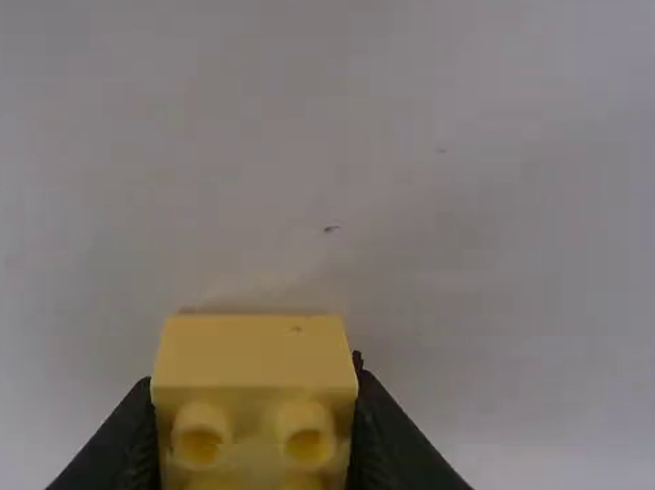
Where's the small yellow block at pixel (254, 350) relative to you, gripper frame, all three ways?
Left by 0.0 centimeters, then up by 1.3 centimeters, then back by 0.1 centimeters
